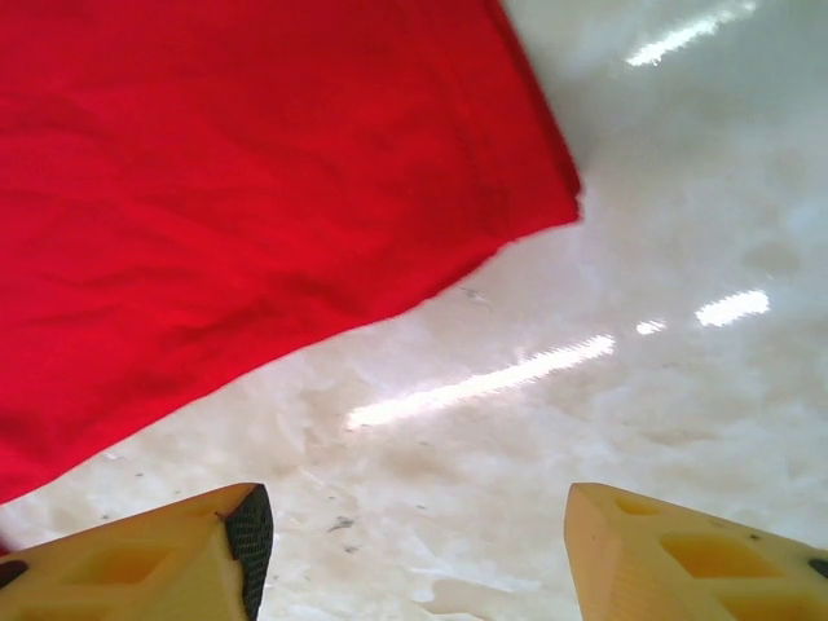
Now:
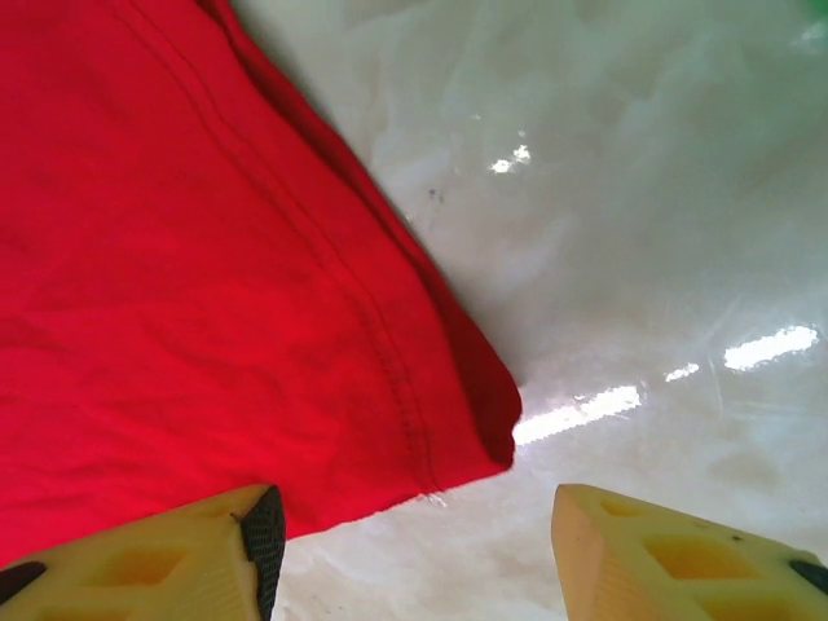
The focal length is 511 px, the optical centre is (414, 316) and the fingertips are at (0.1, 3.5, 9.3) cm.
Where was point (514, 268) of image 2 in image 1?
[594, 40]
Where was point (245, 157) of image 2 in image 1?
out of view
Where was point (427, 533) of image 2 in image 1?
[466, 339]
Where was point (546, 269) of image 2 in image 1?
[626, 44]
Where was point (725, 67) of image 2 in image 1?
out of view
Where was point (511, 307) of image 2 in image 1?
[586, 87]
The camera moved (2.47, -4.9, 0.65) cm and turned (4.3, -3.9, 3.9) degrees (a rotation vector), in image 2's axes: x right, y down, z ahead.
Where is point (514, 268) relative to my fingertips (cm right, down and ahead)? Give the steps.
In image 1: (594, 40)
Lens distortion: small
Without the rotation = (594, 40) rotated by (-4.3, 3.9, -3.9) degrees = (608, 69)
Shift in y = 69 - 268 = -199 px
Pixels from centre = 69 - 316 = -247 px
Depth = (focal length * move down - pixels from centre * move ahead) / shift = (511 * (-4.9) - (-247) * 0.65) / (-199) = (-2503.9 - (-160.55)) / (-199) = -2343.35 / (-199) = 11.8 cm
Right of the camera = (x - centre x) * depth / focal length = (514 - 414) * 11.8 / 511 = 2.3 cm
Down from the camera = (y - centre y) * depth / focal length = (268 - 316) * 11.8 / 511 = -1.1 cm
Offset = (right, down, depth) - fingertips = (2.3, -1.1, 11.8) - (0.1, 3.5, 9.3) = (2.2, -4.6, 2.5) cm
Between the fingers? no
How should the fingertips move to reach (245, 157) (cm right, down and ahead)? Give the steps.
In image 1: out of view, so can't triangulate
Depth: about 12.2 cm
Right of the camera = (x - centre x) * depth / focal length = (245 - 414) * 12.2 / 511 = -4.0 cm
Down from the camera = (y - centre y) * depth / focal length = (157 - 316) * 12.2 / 511 = -3.8 cm
Offset = (right, down, depth) - fingertips = (-4.0, -3.8, 12.2) - (0.1, 3.5, 9.3) = (-4.1, -7.3, 2.9) cm
Between the fingers? no
